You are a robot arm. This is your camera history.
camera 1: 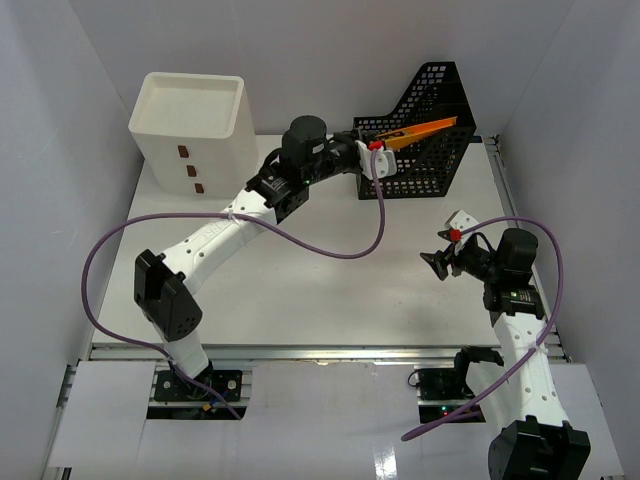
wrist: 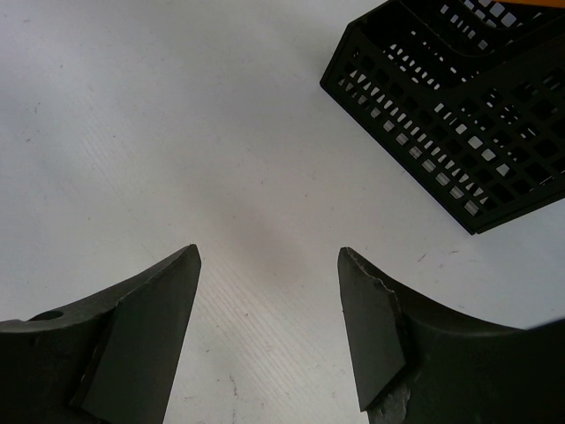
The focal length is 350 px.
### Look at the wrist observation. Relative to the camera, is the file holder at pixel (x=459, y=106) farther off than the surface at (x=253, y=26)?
No.

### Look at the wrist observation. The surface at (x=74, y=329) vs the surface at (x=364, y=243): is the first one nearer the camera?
Yes.

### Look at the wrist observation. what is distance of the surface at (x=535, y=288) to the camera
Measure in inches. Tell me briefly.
Depth: 15.3 inches.

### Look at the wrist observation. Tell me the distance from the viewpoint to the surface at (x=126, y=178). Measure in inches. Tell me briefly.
Maybe 12.6 inches.

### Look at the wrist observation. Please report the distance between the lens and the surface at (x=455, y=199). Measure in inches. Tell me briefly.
The camera is 15.1 inches from the surface at (x=455, y=199).

